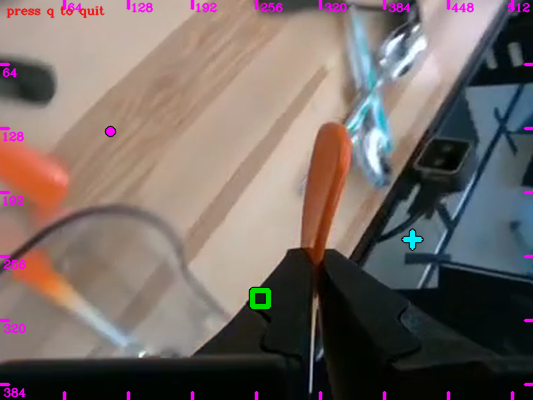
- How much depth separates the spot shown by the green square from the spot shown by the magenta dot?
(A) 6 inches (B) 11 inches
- (A) 6 inches
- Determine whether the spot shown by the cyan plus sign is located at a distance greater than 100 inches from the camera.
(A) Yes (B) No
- (B) No
